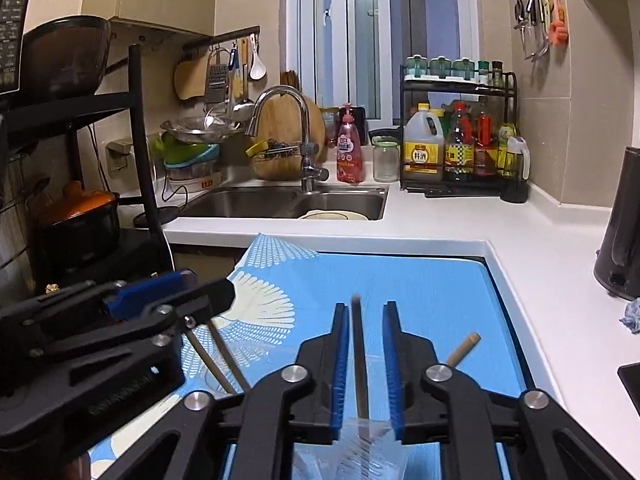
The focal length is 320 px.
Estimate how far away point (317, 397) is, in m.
0.07
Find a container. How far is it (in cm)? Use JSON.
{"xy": [422, 159], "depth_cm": 98.2}
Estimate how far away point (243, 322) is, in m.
0.47
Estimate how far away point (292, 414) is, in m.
0.07
